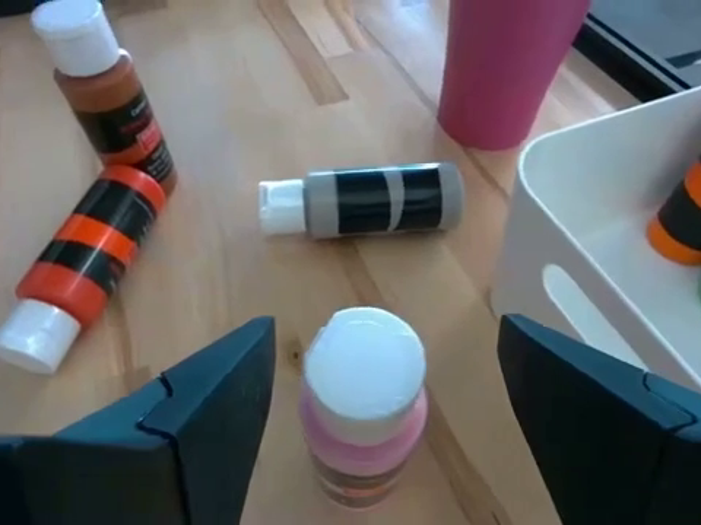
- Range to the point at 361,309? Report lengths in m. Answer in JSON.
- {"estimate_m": 0.111}
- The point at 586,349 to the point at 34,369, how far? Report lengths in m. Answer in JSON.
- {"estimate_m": 0.205}
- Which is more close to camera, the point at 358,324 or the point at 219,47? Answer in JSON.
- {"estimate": "point at 358,324"}
